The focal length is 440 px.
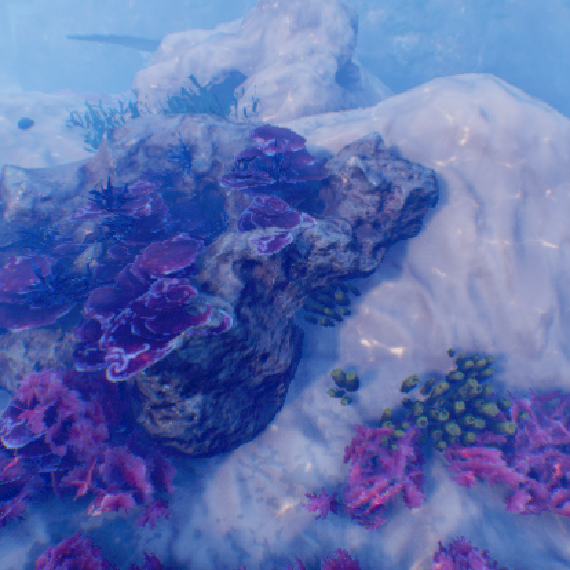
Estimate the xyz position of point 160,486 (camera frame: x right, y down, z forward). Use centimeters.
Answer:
(-158, 249, 586)

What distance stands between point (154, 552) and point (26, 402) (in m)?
2.26

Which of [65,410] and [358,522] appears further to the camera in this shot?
[358,522]

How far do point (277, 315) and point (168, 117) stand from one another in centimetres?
539

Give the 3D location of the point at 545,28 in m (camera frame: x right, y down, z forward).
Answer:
(9.17, -9.07, 14.63)

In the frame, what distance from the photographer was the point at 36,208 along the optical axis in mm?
7927

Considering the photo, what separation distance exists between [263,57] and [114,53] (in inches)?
572

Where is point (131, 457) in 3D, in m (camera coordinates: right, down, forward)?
(-1.90, 2.09, 5.70)

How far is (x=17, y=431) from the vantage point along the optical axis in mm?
5144

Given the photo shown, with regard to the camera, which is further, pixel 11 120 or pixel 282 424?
pixel 11 120

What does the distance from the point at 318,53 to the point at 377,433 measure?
31.2ft

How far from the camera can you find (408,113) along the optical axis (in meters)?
7.72

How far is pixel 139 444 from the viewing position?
622cm

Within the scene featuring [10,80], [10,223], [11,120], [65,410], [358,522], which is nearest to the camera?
[65,410]

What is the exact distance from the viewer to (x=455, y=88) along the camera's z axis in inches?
306

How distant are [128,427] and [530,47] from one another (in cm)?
1711

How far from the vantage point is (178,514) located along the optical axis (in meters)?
5.67

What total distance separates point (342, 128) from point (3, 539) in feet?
25.7

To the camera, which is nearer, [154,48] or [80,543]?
[80,543]

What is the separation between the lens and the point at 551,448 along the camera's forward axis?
20.7 feet

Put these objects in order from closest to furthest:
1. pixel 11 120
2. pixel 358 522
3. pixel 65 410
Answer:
pixel 65 410
pixel 358 522
pixel 11 120

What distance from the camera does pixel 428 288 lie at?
23.5 ft

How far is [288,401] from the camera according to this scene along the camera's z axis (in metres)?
7.05
